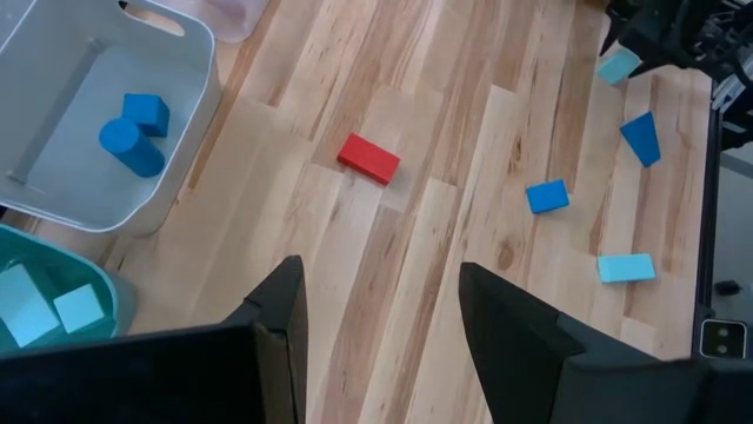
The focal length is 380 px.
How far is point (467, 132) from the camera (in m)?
0.44
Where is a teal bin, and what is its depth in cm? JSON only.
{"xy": [72, 271], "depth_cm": 32.9}
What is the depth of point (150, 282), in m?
0.34
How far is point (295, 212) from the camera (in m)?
0.39
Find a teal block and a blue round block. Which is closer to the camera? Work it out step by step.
Teal block: at (631, 266), depth ≈ 42.9 cm
Blue round block: at (124, 140), depth ≈ 30.7 cm
Comparison: 30.7 < 42.9
Answer: blue round block
